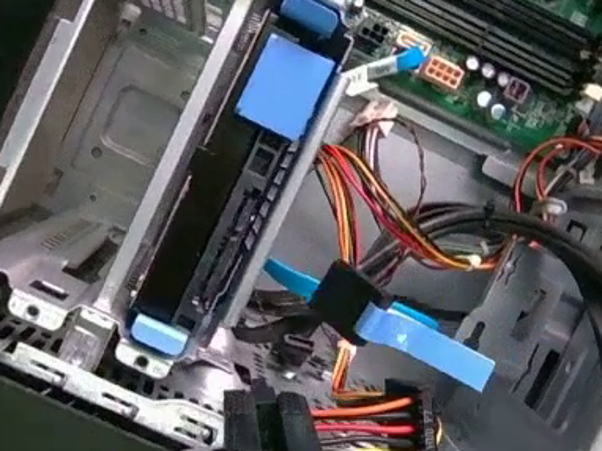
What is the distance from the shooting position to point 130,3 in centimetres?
31.4

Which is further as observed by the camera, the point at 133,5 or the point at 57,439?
the point at 133,5

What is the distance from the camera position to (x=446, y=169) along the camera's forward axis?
354 mm

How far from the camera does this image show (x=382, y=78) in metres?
0.337

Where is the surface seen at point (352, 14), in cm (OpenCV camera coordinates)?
(2.6, -10.9, 32.2)

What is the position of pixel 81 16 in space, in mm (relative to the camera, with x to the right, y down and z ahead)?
(-61, -58, 165)

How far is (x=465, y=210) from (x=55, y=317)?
0.201 meters

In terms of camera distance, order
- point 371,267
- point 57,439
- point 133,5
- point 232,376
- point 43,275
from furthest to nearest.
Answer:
1. point 133,5
2. point 371,267
3. point 232,376
4. point 43,275
5. point 57,439

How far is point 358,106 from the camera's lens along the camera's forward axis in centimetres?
34.2

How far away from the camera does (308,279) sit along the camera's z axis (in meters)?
0.240

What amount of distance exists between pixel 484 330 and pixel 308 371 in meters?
0.086

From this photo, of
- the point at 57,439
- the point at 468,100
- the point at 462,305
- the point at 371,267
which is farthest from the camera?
the point at 462,305

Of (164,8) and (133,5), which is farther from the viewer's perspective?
(133,5)

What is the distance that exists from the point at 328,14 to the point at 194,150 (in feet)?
0.191

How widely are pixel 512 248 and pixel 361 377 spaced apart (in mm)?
113

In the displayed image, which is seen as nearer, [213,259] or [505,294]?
[213,259]

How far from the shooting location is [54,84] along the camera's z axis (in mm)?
167

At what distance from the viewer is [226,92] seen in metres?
0.191

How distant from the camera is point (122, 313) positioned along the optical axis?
0.192 metres

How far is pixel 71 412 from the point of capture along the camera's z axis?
6.84 inches

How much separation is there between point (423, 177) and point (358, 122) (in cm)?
5.1

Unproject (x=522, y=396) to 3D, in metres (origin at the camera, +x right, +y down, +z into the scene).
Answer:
(0.121, 0.094, 0.367)

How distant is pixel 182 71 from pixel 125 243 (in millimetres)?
167
